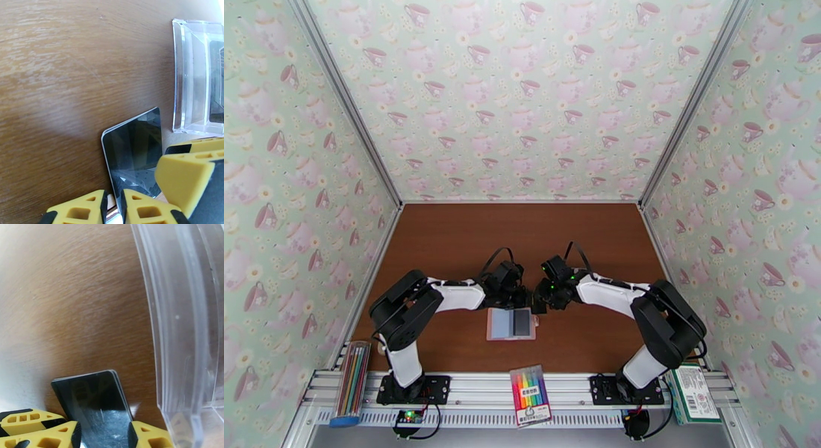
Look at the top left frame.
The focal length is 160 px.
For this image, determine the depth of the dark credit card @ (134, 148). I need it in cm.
9.6 centimetres
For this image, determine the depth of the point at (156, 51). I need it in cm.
9.9 centimetres
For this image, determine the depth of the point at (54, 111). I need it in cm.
6.2 centimetres
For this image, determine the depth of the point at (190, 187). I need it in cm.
5.9 centimetres
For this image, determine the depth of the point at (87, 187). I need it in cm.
7.8 centimetres
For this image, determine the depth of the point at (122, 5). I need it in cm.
7.6 centimetres
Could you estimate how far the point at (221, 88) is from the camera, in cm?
12.1 centimetres
